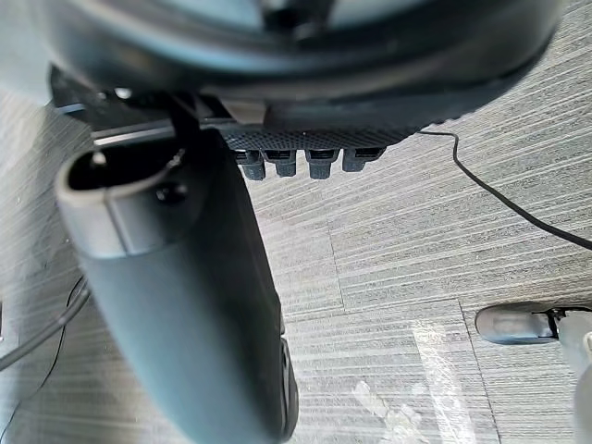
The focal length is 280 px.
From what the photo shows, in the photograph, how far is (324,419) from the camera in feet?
2.166

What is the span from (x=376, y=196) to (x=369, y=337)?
323 millimetres

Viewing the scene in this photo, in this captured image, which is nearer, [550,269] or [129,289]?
[129,289]

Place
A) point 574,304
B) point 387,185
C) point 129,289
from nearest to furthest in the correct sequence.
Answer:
point 129,289 → point 574,304 → point 387,185

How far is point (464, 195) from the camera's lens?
1.869ft

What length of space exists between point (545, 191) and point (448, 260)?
20.6 cm

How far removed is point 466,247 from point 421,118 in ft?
1.917

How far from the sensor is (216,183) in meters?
0.050

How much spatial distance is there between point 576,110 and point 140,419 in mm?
1432

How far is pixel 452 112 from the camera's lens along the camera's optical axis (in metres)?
0.061

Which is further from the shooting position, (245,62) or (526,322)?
(526,322)

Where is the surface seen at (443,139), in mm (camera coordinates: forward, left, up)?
(604, -307, 185)

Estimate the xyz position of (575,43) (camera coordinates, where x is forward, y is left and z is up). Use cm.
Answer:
(50.8, -51.7, 34.0)

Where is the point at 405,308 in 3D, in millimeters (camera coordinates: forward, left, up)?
(603, -226, -178)

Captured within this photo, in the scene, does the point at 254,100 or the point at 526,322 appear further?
the point at 526,322

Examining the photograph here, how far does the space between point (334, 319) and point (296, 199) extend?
1.094ft

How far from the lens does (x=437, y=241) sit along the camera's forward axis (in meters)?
0.585

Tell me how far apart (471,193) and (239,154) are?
59.1 centimetres

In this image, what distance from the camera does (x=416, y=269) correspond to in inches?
23.63

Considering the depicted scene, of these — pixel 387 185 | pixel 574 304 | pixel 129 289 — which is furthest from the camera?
pixel 387 185

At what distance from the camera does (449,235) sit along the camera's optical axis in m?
0.576

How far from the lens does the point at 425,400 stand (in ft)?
1.848

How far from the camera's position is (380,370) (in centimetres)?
61.4
